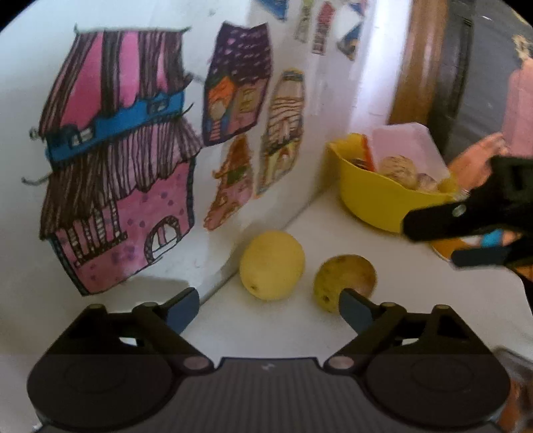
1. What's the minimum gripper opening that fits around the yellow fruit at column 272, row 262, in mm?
50
